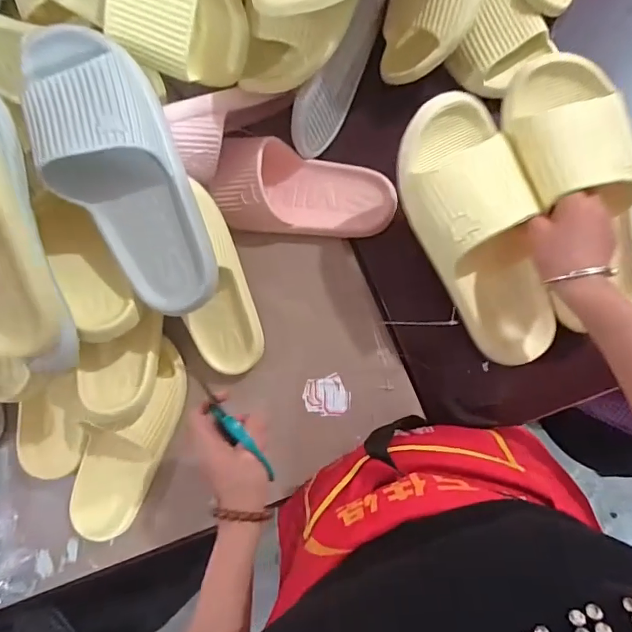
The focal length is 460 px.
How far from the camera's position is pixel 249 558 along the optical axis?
0.40m

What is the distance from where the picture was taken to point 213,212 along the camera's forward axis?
496 millimetres

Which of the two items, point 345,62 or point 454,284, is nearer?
point 454,284

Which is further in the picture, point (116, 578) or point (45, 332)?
point (116, 578)

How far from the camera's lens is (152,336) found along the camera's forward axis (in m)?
0.52

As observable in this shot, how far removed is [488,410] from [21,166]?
0.54 m

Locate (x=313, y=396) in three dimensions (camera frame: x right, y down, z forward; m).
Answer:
(-0.002, 0.095, 0.550)

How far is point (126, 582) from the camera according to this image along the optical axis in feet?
2.72

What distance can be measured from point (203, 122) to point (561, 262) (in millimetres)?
373

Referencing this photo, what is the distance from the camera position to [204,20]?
447 mm

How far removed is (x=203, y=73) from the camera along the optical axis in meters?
0.47

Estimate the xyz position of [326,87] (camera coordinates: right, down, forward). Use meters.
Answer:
(0.012, -0.252, 0.512)

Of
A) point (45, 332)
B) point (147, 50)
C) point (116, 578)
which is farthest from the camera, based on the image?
point (116, 578)

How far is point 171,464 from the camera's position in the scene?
22.21 inches

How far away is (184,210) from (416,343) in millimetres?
296

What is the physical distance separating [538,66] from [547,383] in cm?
31.1

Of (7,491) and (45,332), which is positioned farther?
(7,491)

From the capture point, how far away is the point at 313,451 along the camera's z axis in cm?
55.8

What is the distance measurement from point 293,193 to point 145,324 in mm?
235

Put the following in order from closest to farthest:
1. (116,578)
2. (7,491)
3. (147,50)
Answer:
1. (147,50)
2. (7,491)
3. (116,578)

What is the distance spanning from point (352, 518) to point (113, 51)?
447 mm

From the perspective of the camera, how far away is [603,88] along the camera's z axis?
42.1cm

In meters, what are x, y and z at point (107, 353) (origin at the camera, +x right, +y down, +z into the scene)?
(-0.236, 0.043, 0.522)
